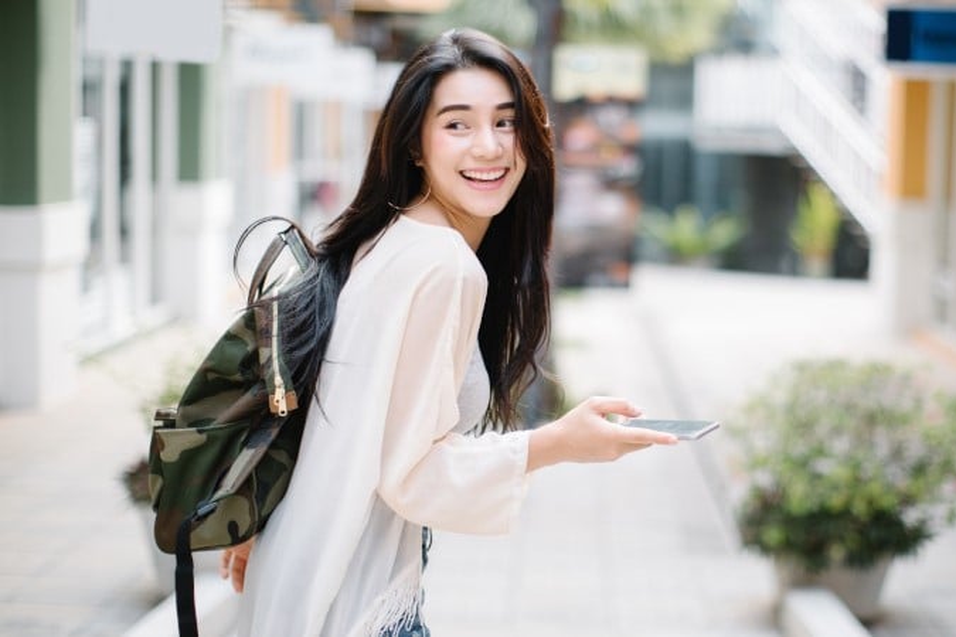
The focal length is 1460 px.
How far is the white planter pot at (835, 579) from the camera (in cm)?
496.9
